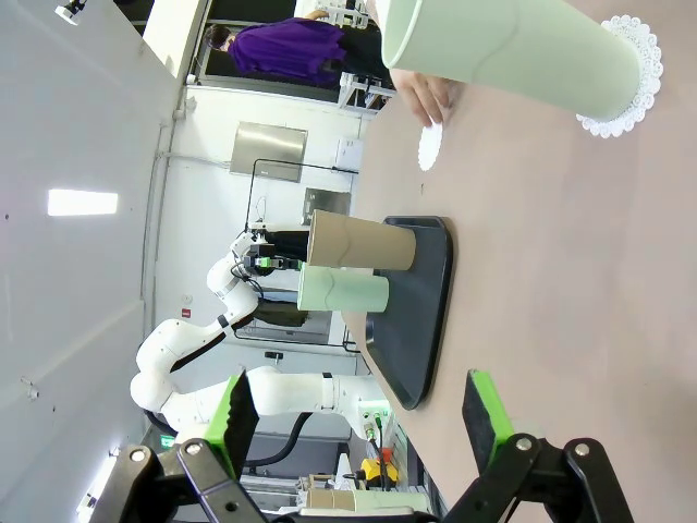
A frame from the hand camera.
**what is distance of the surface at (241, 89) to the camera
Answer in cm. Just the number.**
400.3

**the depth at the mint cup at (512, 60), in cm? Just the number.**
17.8

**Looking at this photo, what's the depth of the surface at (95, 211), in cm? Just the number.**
257.2

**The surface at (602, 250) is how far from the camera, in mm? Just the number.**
226

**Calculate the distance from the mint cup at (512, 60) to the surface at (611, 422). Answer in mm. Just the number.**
219

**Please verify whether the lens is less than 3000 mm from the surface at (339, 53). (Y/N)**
Y

